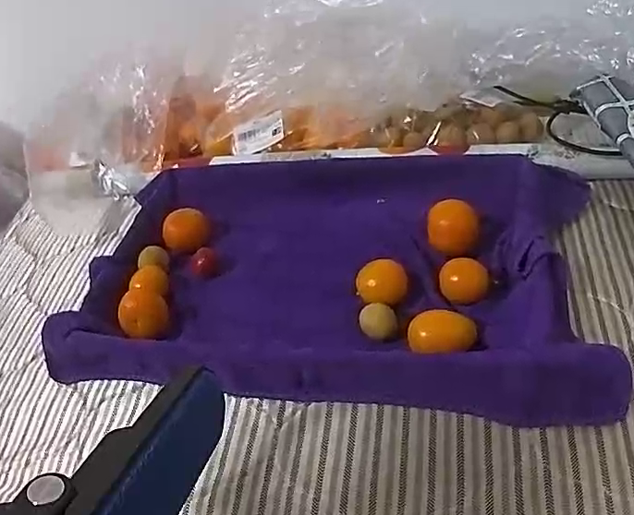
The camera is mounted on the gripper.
depth from camera for the oval orange at (x=442, y=329)
Options: 52 centimetres | 21 centimetres | 33 centimetres | 14 centimetres
-> 33 centimetres
camera to point (x=19, y=473) distance pls
Options: 35 centimetres | 17 centimetres
-> 35 centimetres
From where the camera sits, does point (x=562, y=388) lie nearer than point (x=336, y=281)?
Options: Yes | No
-> Yes
Estimate the distance that separates point (x=336, y=281) and the oval orange at (x=442, y=329).
Options: 11 centimetres | 16 centimetres
-> 11 centimetres
Tell me the distance from the camera to point (x=548, y=426).
Options: 30 centimetres | 21 centimetres | 59 centimetres | 42 centimetres
-> 30 centimetres
I'm checking: point (x=207, y=53) further than 120 centimetres from the camera?
Options: Yes | No
-> No
the depth at point (x=367, y=180)?
Options: 48 centimetres | 87 centimetres | 26 centimetres | 159 centimetres
-> 48 centimetres
Give me the depth of point (x=89, y=228).
Options: 56 centimetres | 31 centimetres | 10 centimetres | 18 centimetres
-> 56 centimetres
